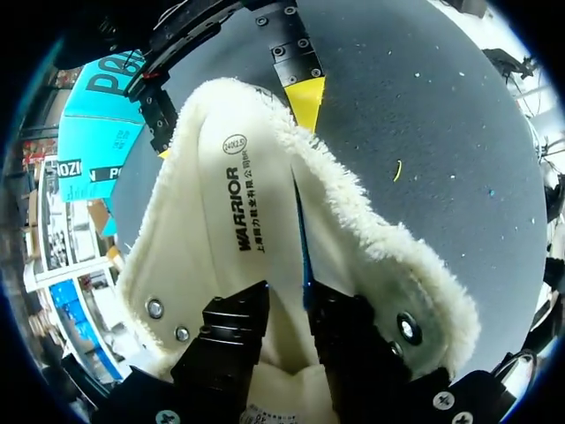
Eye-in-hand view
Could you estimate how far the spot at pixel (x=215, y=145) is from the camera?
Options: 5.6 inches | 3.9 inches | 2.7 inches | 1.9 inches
3.9 inches
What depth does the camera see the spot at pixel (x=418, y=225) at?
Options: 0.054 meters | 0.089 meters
0.089 meters
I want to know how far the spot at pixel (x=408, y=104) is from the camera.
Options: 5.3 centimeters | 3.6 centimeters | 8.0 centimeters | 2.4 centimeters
8.0 centimeters
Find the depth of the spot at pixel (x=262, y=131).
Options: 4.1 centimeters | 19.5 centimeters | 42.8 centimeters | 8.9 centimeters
8.9 centimeters
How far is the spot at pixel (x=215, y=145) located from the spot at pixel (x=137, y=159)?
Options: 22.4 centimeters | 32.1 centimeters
22.4 centimeters
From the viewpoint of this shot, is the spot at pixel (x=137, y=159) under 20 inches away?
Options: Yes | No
Yes
